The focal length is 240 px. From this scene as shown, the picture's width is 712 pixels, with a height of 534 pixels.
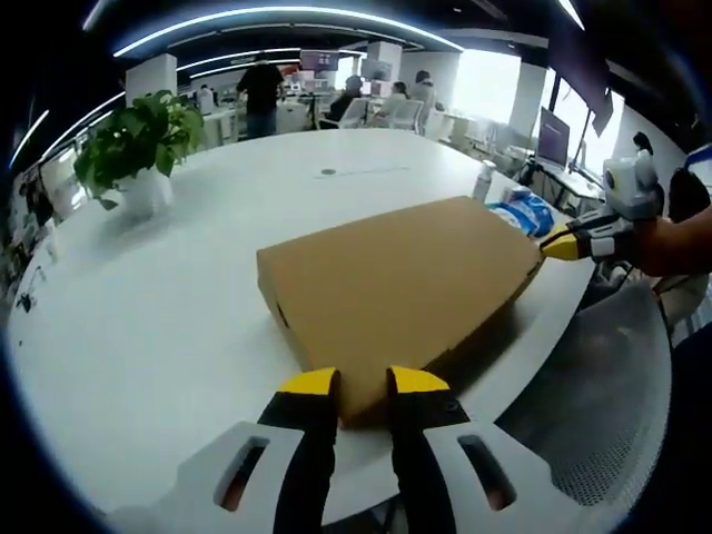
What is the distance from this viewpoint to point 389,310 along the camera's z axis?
0.495 ft

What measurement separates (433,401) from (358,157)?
726mm

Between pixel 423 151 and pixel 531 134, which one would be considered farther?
pixel 531 134

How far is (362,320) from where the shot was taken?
0.142 metres

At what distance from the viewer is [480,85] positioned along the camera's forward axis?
344.4 cm

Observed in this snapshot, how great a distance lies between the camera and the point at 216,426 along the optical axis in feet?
0.488

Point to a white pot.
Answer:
[146,197]

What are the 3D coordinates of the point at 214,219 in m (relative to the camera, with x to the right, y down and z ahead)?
(-0.295, -0.088, 0.386)

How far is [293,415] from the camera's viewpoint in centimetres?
7.0

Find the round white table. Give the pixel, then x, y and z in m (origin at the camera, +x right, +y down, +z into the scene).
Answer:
(167,312), at (-0.265, 0.063, 0.228)

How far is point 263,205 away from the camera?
43.3 centimetres

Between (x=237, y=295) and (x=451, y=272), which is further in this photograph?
(x=237, y=295)

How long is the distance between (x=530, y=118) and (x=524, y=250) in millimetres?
4903

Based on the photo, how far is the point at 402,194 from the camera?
0.511 meters

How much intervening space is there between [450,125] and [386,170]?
15.168 feet

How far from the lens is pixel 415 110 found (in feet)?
8.777

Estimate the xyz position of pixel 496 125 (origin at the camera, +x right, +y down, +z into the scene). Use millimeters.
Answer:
(2582, -2731, 3461)

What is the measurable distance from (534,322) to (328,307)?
304 millimetres

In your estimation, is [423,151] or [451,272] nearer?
[451,272]
